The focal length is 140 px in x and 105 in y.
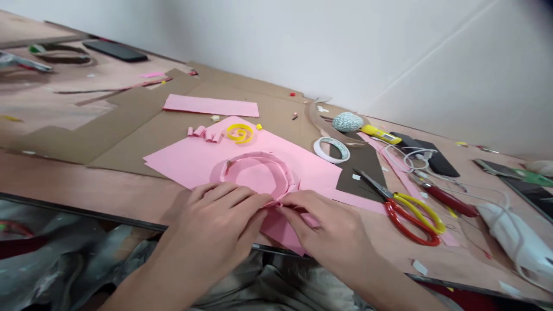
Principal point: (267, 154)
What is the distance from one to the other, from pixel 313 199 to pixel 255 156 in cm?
13.3

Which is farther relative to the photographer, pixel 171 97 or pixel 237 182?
pixel 171 97

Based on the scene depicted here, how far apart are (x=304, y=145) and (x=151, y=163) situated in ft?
0.965

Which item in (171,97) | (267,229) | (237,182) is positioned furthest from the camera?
(171,97)

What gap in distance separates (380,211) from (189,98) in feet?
1.704

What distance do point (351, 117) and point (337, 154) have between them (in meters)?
0.148

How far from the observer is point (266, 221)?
19.9cm

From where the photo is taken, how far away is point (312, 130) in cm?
37.0

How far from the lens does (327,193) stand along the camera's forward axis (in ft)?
0.823

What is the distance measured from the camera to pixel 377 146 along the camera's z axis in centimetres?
40.7

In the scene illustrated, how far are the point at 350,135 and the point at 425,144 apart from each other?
28.7cm

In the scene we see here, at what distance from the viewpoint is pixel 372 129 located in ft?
1.430

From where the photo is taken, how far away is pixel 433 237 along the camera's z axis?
0.245 meters

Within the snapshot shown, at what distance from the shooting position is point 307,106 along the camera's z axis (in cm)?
44.1

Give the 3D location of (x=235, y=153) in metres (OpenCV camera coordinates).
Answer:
(-0.060, -0.003, 0.258)

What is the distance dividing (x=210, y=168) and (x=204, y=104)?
0.713 feet

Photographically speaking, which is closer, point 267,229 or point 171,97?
point 267,229

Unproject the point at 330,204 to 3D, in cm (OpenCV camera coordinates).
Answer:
(7.1, 7.4, 15.3)

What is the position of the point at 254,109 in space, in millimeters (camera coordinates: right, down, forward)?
(-34, -155, 353)

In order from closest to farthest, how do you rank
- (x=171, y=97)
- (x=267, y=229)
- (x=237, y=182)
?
(x=267, y=229) → (x=237, y=182) → (x=171, y=97)

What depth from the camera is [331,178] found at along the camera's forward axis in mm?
278

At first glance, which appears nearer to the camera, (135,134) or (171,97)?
(135,134)

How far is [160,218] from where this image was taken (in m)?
0.176
